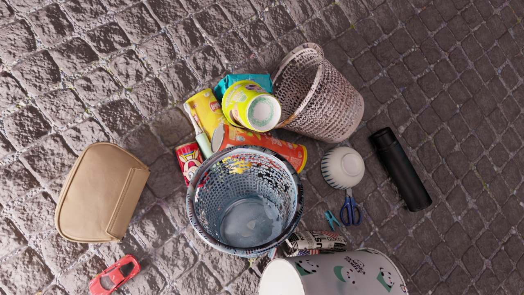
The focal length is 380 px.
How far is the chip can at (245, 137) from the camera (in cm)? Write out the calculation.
Edge pixels: (211, 136), (306, 159)
Real size parallel to the image plane ≈ 22.1 cm
Size in the image = √((306 - 211)² + (159 - 136)²) = 98 px
Depth = focal length · real size / size in the image = 380 · 22.1 / 98 = 85.7 cm
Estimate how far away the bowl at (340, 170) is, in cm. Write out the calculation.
Edge pixels: (320, 167), (364, 167)
Real size parallel to the image plane ≈ 11.6 cm
Size in the image = 364 - 320 = 44 px
Depth = focal length · real size / size in the image = 380 · 11.6 / 44 = 100.2 cm
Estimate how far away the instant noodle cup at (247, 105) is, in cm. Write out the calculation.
Edge pixels: (221, 106), (281, 106)
Real size parallel to the image plane ≈ 13.1 cm
Size in the image = 281 - 221 = 60 px
Depth = focal length · real size / size in the image = 380 · 13.1 / 60 = 83.0 cm
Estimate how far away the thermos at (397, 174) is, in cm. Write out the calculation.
Edge pixels: (377, 130), (422, 209)
Real size parallel to the image plane ≈ 25.7 cm
Size in the image = √((422 - 377)² + (209 - 130)²) = 91 px
Depth = focal length · real size / size in the image = 380 · 25.7 / 91 = 107.3 cm
